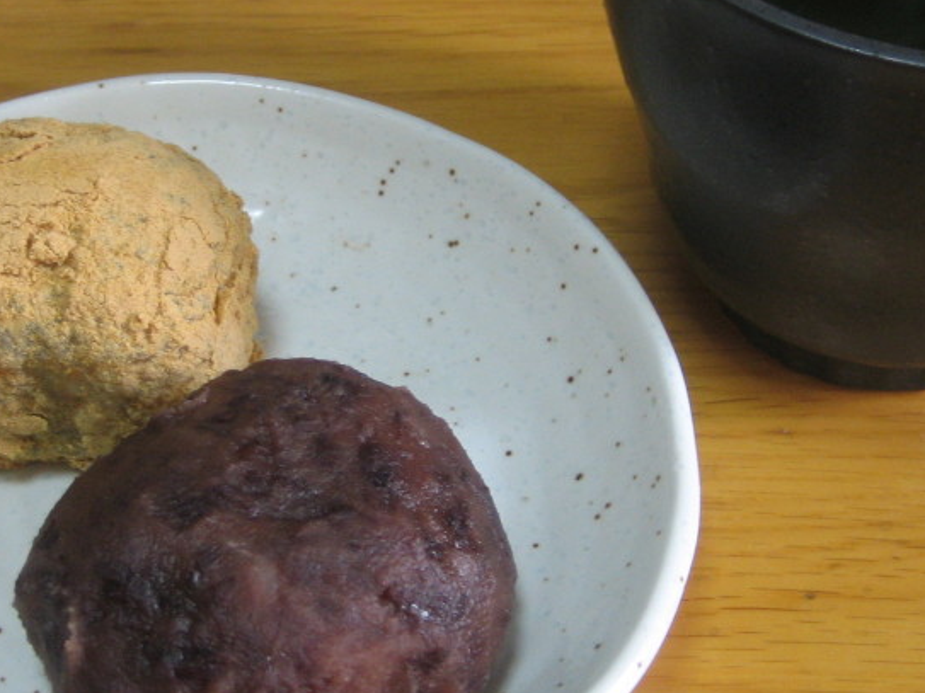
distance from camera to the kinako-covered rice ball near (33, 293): 337 mm.
